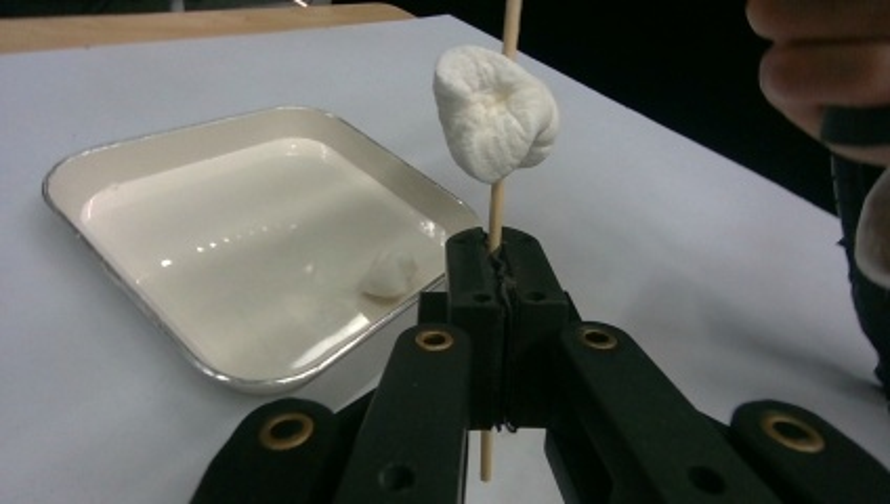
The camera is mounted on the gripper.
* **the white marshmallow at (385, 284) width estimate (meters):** 0.022
